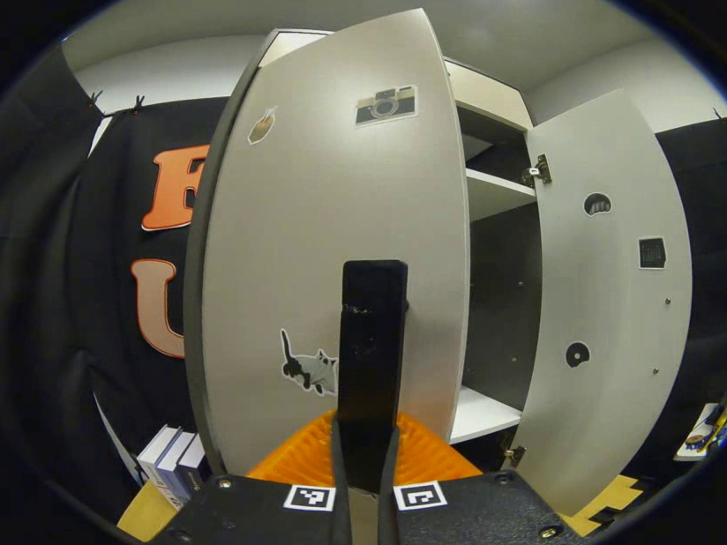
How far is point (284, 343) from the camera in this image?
0.197 metres

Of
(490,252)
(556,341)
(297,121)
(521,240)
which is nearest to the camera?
(297,121)

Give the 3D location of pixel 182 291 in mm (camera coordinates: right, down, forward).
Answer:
(-511, 60, 678)

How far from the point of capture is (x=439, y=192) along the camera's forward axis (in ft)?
0.492

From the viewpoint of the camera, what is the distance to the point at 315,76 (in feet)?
0.653

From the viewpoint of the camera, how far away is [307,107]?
199 mm

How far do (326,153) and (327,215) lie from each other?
0.054 m

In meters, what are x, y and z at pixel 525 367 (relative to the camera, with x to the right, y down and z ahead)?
(0.305, 0.202, 0.442)

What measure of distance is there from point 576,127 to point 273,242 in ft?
1.618

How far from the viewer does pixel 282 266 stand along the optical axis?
0.199 metres

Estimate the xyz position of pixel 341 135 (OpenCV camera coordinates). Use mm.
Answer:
(-15, -112, 181)

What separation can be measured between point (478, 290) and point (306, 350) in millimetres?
533

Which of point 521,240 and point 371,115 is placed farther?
point 521,240

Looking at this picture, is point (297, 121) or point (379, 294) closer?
point (379, 294)

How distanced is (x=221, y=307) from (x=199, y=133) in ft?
2.699

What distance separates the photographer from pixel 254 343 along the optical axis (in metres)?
0.213

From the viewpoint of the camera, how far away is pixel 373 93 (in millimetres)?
170

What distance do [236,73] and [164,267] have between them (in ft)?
3.094

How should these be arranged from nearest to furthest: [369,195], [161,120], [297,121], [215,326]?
[369,195], [297,121], [215,326], [161,120]

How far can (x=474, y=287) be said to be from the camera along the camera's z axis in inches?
25.21

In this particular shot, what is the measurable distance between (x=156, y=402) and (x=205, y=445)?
0.692 metres

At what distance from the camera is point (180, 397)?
2.216 feet

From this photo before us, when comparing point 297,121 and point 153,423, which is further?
point 153,423
